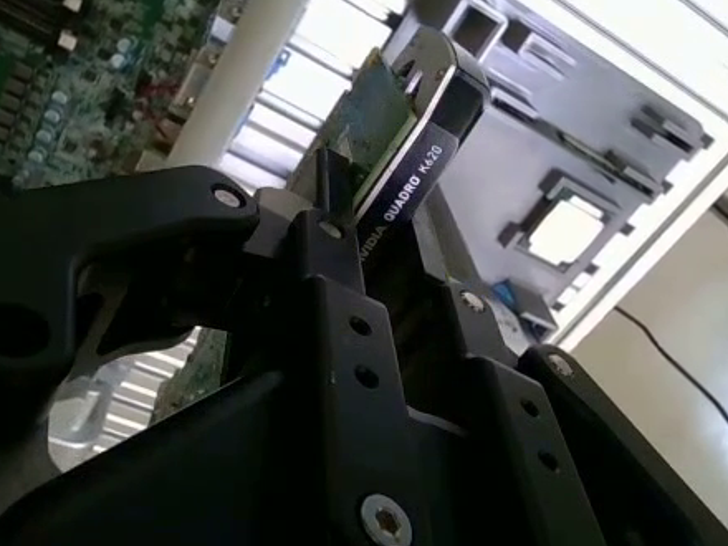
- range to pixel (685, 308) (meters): 1.77
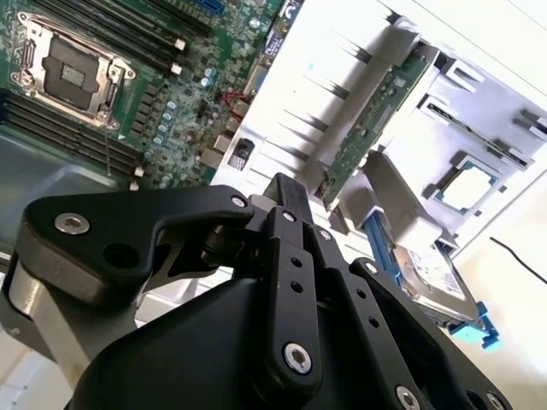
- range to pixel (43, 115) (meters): 0.33
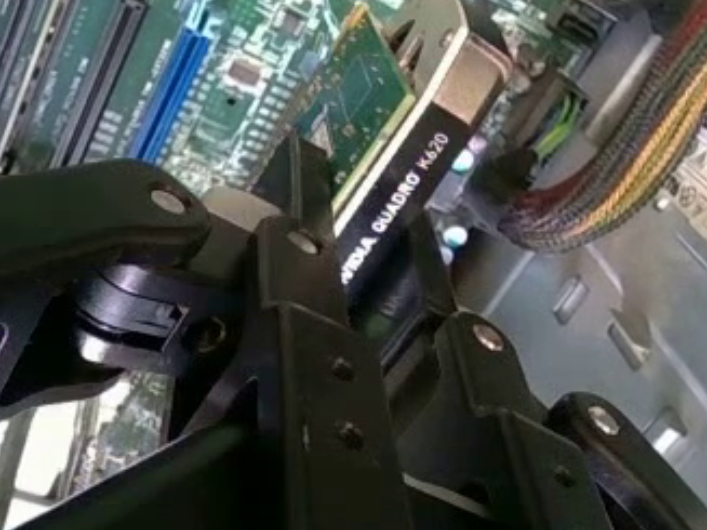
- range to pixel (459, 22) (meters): 0.13
